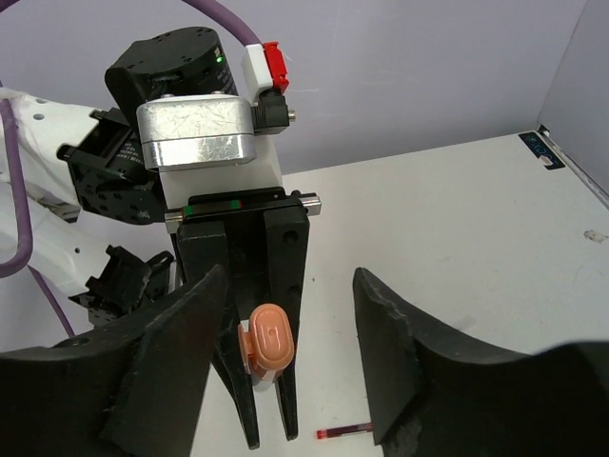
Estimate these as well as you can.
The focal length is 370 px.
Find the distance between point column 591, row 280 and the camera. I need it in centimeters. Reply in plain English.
Point column 591, row 280 lies at roughly 52.4 cm from the camera.

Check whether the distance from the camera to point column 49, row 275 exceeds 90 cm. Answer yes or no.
no

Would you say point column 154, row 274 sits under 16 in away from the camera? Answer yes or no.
no

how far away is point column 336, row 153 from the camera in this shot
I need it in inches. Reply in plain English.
The estimated depth of point column 336, row 153 from the camera is 30.5 in.

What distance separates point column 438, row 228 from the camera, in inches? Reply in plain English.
The estimated depth of point column 438, row 228 from the camera is 24.1 in.

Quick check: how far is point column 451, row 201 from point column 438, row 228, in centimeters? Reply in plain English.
The real-world distance between point column 451, row 201 and point column 438, row 228 is approximately 6.9 cm.

